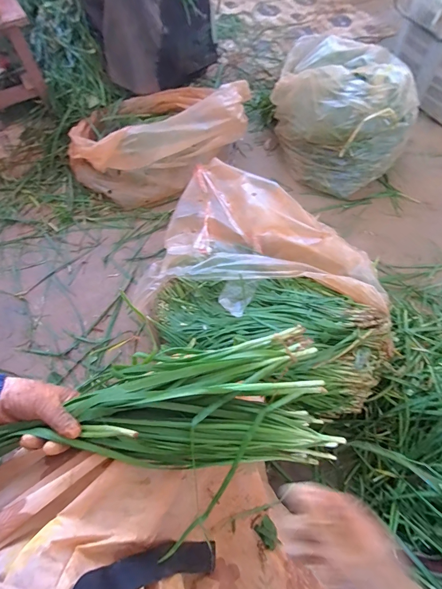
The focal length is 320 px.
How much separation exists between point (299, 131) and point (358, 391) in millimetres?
817

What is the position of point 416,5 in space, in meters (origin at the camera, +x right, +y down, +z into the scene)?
(0.659, -0.973, 1.064)

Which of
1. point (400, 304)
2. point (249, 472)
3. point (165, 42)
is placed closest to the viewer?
point (249, 472)

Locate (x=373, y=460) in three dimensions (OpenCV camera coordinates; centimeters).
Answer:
(34.9, 37.9, 72.2)

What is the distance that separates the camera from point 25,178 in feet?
3.62

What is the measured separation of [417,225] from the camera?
1016mm

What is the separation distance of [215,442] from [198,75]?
1384 mm

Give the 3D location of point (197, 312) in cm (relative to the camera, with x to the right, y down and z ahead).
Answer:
(-6.3, 4.7, 83.3)

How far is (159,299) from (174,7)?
100.8 centimetres

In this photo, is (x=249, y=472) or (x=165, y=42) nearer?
(x=249, y=472)

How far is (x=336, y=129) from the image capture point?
3.131 ft

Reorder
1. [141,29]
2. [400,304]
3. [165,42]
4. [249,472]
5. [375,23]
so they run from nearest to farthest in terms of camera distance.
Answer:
1. [249,472]
2. [400,304]
3. [141,29]
4. [165,42]
5. [375,23]

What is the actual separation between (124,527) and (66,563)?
0.06 m

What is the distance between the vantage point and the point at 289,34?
140.1cm

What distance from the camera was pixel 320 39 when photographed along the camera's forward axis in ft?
3.27

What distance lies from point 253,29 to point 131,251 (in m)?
1.20

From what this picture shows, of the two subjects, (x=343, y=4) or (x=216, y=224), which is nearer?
(x=216, y=224)

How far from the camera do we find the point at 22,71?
1.08 metres

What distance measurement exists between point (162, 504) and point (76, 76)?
4.253 ft

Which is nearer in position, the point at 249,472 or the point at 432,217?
the point at 249,472

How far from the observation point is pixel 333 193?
1.05m

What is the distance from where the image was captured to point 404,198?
106.0cm

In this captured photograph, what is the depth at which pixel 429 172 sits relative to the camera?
1102mm
